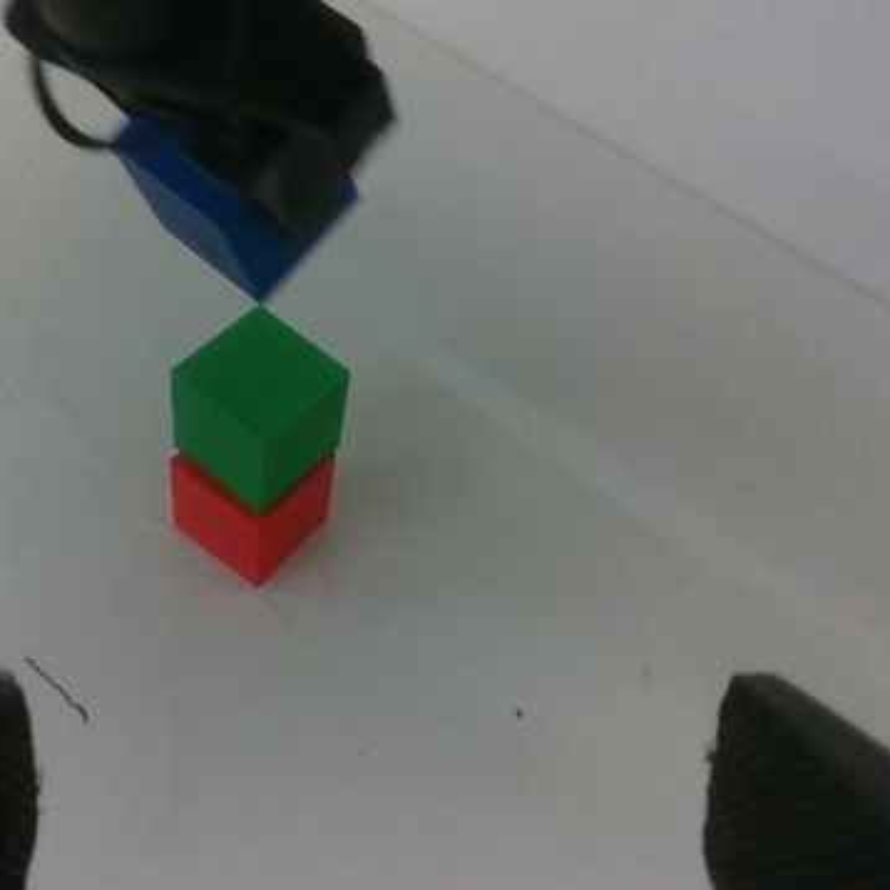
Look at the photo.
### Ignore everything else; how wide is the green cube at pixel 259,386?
6.8 centimetres.

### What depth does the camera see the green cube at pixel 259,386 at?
42.5 centimetres.

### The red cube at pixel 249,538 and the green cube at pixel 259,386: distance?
7.4 centimetres.

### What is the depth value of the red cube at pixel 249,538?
46.7 centimetres.

